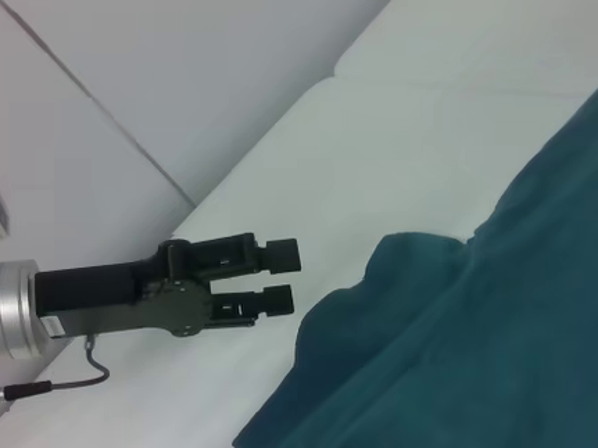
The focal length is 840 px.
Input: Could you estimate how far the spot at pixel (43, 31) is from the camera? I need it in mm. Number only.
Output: 699
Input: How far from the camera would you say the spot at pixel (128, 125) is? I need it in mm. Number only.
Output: 755
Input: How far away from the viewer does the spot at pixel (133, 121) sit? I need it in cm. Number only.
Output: 75.7
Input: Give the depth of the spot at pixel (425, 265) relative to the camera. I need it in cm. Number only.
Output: 50.9
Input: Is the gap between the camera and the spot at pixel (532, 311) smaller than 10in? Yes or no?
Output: No
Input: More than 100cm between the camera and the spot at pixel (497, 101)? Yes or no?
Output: No
